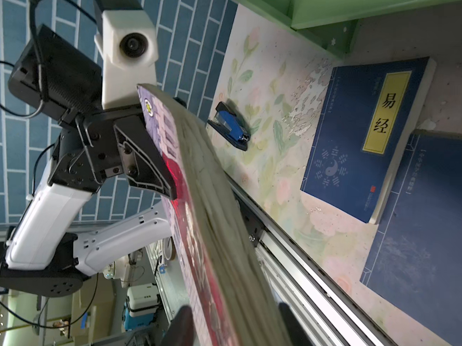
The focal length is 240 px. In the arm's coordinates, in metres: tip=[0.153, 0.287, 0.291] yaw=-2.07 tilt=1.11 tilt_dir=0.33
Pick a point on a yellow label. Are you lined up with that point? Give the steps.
Yellow label: at (394, 86)
Where the gripper would land if lowered vertically: (445, 260)
Gap right in the image ~ -0.020 m
Gap up in the image ~ 0.187 m
Image right, in the arm's axes = (cos(yaw), sin(yaw)) = (cos(-2.07), sin(-2.07)) = (-0.479, -0.878)
Image up, in the arm's axes = (-sin(yaw), cos(yaw)) = (0.878, -0.479)
Move = gap right * image right + gap up * image up = -0.020 * (-0.479, -0.878) + 0.187 * (0.878, -0.479) = (0.174, -0.072) m
New position = tip + move = (0.153, 0.287) + (0.174, -0.072) = (0.327, 0.215) m
Length of the move = sqrt(0.174**2 + (-0.072)**2) = 0.188 m
Lined up (within 0.02 m)? 0.188 >= 0.02, so no
